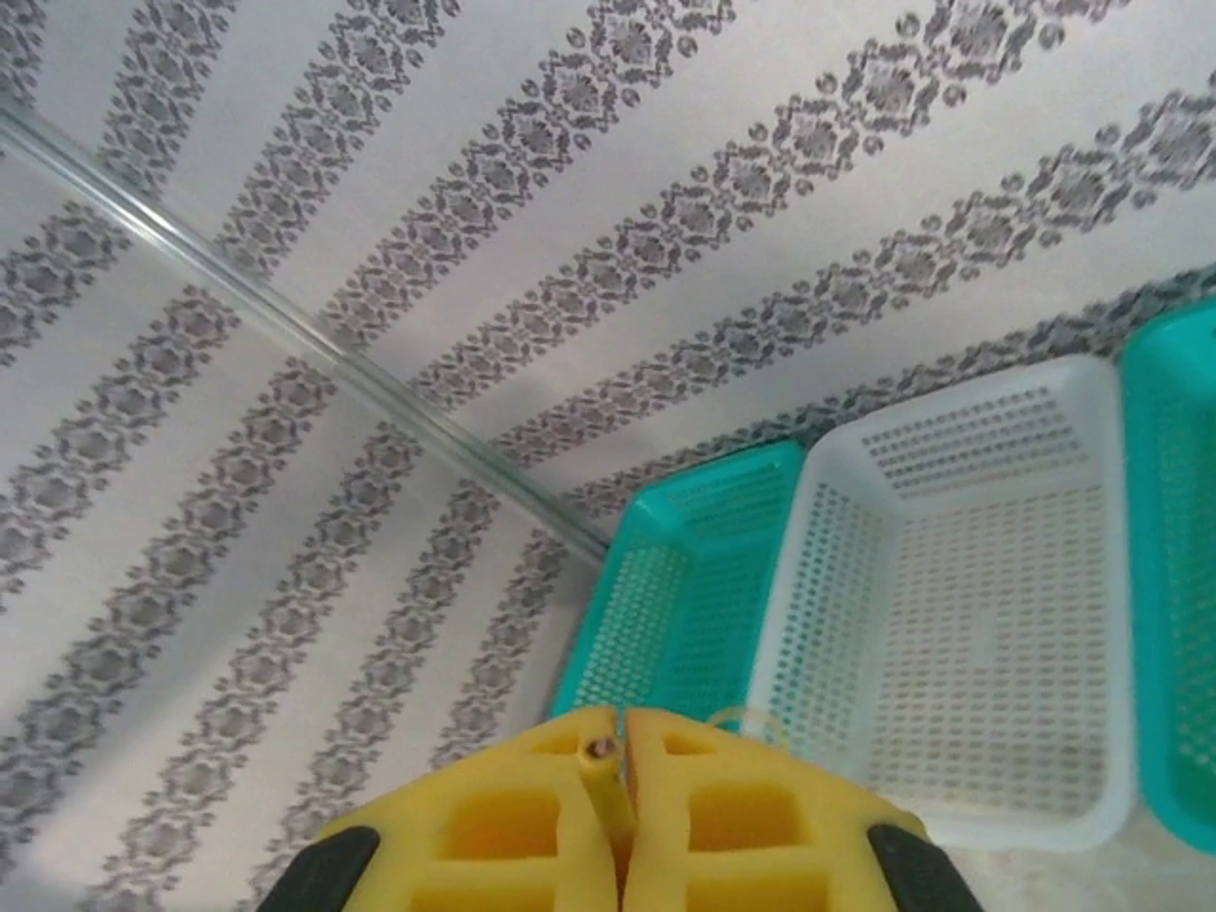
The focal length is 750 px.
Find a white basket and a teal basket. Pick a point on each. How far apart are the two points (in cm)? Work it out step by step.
White basket: pixel (943, 664), depth ≈ 59.3 cm
Teal basket: pixel (1171, 352), depth ≈ 50.8 cm
Gap across the image ≈ 26.5 cm
Depth gap = 59.3 - 50.8 = 8.5 cm
Distance = √(gap across the image² + depth gap²) = √(26.5² + 8.5²) = 27.8 cm
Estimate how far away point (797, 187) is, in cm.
57.2
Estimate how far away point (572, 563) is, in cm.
112.0
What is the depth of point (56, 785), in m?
0.685
